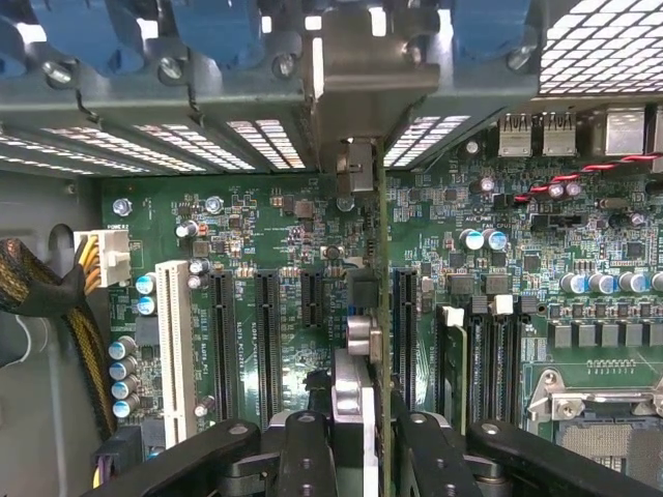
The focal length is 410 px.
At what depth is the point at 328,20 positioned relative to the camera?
0.221ft

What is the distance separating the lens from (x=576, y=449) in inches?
7.39

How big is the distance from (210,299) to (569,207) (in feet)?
0.541

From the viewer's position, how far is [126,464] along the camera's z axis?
17.9 centimetres

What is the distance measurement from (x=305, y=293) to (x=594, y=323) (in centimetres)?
13.0

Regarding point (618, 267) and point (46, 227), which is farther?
point (618, 267)

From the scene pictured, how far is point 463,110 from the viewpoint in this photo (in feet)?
0.269

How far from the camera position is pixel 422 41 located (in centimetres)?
6.9

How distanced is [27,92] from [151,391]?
15.4 centimetres

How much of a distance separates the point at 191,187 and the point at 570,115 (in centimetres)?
16.2

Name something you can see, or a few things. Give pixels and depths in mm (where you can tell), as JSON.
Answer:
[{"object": "motherboard", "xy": [269, 239], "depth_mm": 184}, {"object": "gpu", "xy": [383, 259]}]

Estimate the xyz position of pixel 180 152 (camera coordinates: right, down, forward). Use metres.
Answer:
(-0.046, -0.031, 0.125)

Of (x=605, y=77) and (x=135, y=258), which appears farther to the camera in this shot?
(x=135, y=258)

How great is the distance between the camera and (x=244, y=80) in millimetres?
73

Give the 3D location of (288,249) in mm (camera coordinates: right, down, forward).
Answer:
(-19, -2, 185)

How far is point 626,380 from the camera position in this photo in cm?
18.7

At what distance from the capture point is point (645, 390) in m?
0.186

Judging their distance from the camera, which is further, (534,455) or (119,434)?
(119,434)
